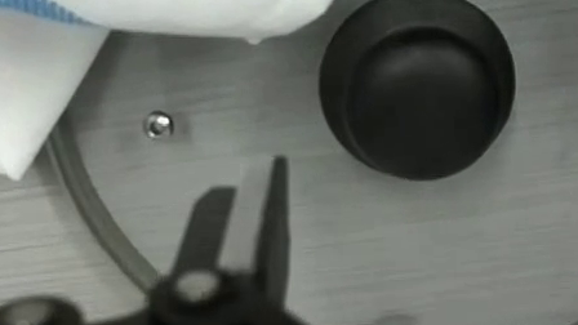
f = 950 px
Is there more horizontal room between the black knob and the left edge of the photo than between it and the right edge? Yes
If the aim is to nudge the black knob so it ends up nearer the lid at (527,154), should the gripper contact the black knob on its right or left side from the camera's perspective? Left
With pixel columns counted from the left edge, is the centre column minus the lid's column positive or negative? Negative
